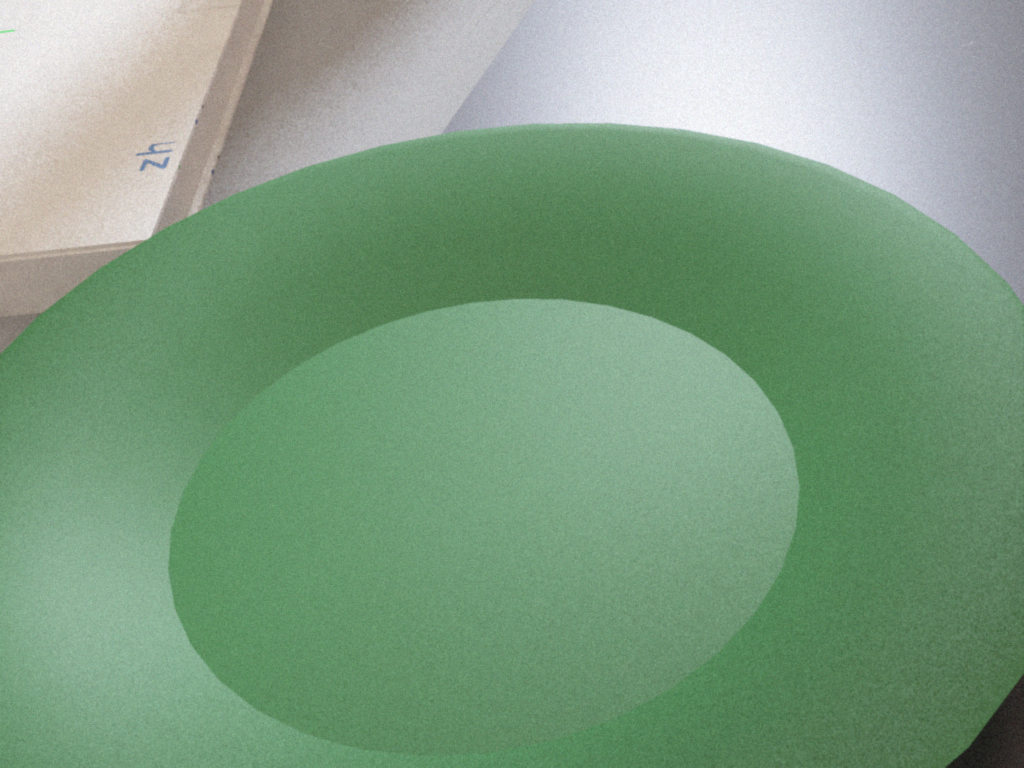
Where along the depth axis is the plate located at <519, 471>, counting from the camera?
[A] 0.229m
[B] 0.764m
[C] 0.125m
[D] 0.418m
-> [A]
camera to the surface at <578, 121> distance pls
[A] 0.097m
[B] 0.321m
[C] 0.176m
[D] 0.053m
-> [B]
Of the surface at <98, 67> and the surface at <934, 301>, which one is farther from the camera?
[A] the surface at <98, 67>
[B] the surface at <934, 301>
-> [A]
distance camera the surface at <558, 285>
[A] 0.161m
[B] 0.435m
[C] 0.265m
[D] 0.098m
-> [C]
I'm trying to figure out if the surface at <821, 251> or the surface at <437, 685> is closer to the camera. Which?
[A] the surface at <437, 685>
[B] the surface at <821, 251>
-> [A]
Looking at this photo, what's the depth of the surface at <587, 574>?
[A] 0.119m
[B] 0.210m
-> [B]
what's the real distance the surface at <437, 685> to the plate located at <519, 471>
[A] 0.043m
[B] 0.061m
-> [A]
